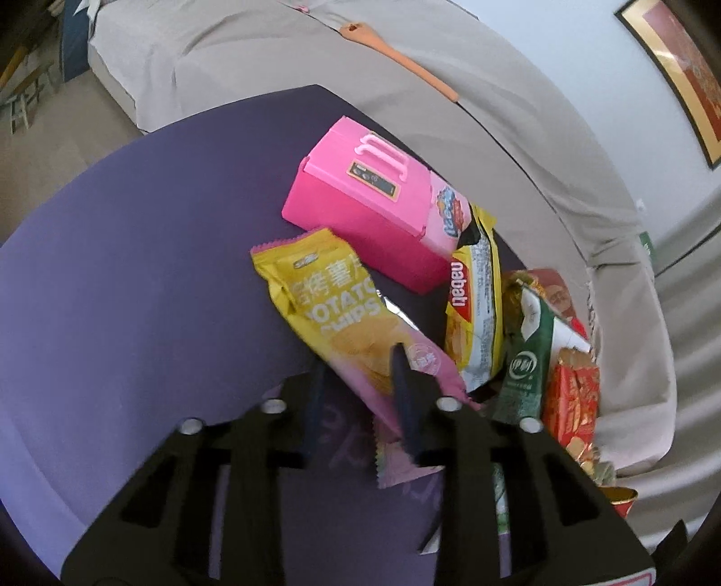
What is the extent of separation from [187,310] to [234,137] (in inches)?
5.13

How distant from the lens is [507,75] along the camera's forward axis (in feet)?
1.70

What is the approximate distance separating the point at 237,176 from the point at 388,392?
148 mm

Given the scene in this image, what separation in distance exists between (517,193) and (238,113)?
532mm

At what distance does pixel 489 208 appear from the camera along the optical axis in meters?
0.38

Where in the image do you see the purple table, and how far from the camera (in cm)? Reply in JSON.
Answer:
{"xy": [135, 271], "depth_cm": 9.8}

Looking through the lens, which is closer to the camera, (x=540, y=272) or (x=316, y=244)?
(x=316, y=244)

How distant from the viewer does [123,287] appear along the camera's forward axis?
0.09 m

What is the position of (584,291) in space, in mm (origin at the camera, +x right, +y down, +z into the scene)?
(568, 8, 523)

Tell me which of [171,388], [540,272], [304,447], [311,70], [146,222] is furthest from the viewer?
[311,70]

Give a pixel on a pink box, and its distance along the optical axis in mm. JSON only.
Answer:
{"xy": [361, 203], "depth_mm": 132}

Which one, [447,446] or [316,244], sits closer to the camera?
[447,446]

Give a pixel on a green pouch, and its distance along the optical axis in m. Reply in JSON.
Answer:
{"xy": [525, 361], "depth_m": 0.122}

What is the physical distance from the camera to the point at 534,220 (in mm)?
472

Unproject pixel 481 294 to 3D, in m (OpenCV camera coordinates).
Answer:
(0.065, 0.003, 0.136)

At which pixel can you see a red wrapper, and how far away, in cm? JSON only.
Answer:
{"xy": [572, 397], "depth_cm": 9.7}

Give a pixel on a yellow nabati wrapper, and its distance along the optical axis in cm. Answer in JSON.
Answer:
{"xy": [473, 316], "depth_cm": 13.4}

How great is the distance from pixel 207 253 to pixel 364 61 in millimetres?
595

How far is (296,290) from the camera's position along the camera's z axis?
0.418 feet

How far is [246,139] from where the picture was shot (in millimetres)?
167

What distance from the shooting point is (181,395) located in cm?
9.0

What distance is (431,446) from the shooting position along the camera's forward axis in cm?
6.4
